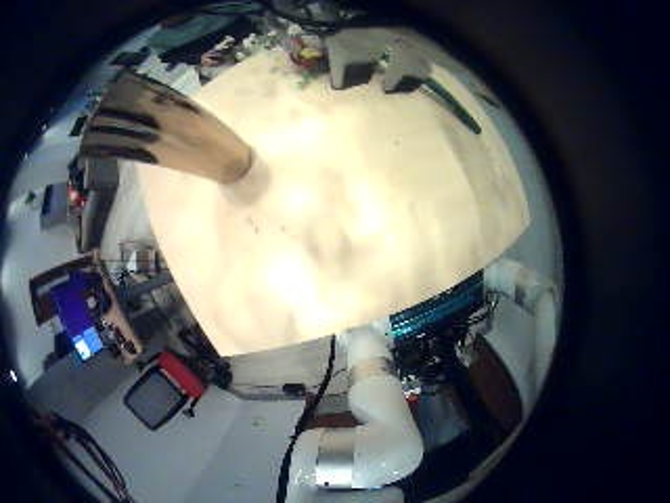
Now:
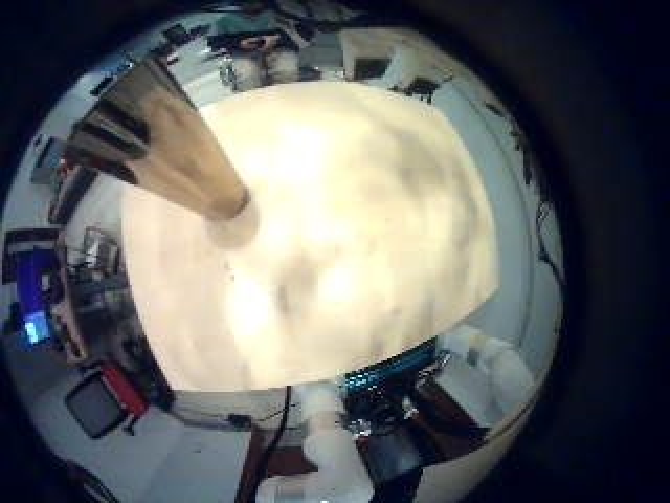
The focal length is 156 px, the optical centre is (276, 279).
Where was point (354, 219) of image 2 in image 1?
[364, 149]
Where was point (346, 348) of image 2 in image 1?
[386, 287]
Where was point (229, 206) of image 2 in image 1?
[238, 167]
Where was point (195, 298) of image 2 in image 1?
[230, 261]
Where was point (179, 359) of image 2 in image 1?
[225, 323]
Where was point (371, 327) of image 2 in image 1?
[409, 261]
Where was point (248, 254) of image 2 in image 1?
[269, 207]
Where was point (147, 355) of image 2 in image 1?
[202, 339]
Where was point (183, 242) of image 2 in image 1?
[209, 213]
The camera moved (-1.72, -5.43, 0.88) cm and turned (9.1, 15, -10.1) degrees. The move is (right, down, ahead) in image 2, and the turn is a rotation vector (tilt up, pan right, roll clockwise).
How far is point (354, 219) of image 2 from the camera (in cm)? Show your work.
In image 1: (364, 149)
Lens distortion: too large to triangulate
Depth by eye ≈ 26.5 cm
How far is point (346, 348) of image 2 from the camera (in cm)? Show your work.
In image 1: (386, 287)
Lens distortion: too large to triangulate
Depth by eye ≈ 29.5 cm
